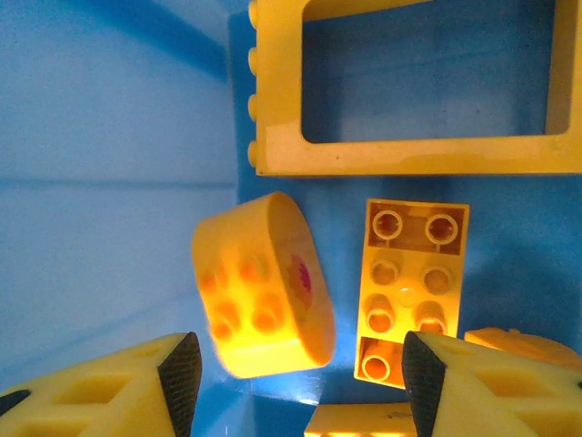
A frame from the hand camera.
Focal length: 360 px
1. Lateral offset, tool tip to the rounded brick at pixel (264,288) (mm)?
left: 11 mm
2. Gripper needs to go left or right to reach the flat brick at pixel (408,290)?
right
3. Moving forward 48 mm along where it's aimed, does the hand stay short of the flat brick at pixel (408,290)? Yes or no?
no
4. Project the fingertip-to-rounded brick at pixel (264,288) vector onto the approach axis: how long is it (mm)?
19 mm
